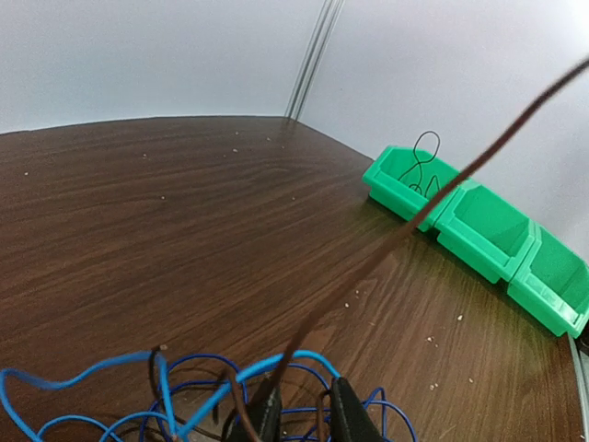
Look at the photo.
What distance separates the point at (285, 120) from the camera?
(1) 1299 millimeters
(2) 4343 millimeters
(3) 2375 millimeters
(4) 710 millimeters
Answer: 4
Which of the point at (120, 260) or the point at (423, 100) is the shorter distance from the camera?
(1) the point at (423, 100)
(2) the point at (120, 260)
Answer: 2
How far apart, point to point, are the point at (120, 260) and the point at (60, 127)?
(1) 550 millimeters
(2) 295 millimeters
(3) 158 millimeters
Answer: 2
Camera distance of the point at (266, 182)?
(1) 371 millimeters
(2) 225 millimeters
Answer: 1
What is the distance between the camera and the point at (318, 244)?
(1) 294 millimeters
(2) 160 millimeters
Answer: 1
